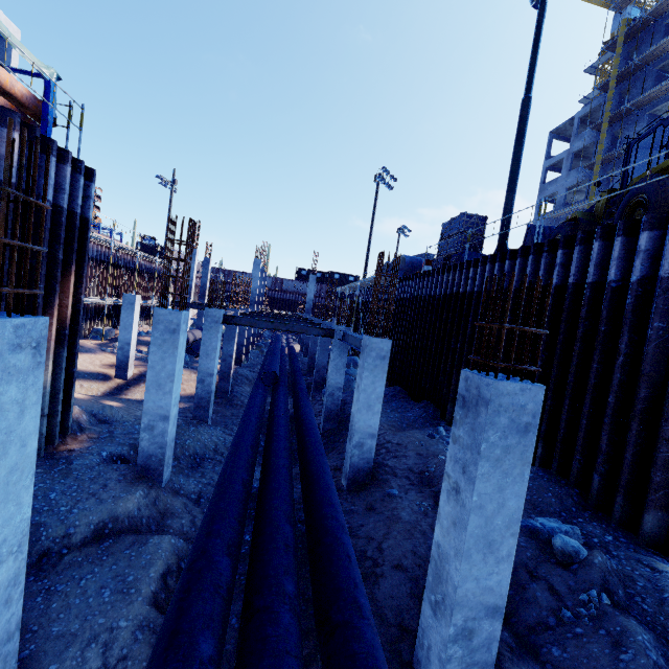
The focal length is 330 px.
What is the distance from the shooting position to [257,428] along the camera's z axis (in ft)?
29.7

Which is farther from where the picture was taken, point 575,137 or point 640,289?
point 575,137

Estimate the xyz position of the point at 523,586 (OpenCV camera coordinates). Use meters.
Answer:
(2.73, 3.65, 4.83)

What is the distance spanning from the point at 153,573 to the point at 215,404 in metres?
11.8

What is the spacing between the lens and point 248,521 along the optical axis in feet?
25.6

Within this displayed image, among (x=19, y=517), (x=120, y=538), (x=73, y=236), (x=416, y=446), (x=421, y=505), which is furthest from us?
(x=416, y=446)

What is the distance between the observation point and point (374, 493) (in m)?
8.01

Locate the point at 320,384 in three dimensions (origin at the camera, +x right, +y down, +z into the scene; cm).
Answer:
(-78, 273, 1842)

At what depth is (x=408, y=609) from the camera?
16.4 ft

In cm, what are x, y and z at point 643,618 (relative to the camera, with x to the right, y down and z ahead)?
(397, 365, 430)

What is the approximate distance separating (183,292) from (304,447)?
4.69m

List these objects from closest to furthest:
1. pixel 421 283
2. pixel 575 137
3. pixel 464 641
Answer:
1. pixel 464 641
2. pixel 421 283
3. pixel 575 137

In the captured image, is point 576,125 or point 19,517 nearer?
point 19,517

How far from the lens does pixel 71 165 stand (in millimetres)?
7785

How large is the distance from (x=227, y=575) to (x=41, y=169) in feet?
27.4

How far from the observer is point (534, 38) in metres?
11.7

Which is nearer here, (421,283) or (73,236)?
(73,236)

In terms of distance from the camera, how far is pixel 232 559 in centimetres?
438

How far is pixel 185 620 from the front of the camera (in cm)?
335

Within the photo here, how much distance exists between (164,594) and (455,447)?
17.6 feet

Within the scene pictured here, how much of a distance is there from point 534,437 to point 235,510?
4411 millimetres

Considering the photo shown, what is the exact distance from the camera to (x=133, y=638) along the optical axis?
4621 mm

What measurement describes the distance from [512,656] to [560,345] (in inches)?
250
